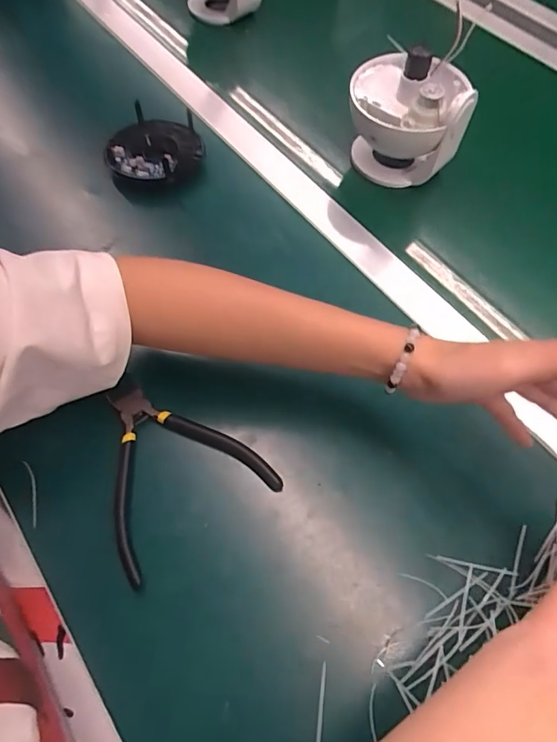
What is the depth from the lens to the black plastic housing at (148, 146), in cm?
47.7
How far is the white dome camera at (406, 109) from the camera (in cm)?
47.1
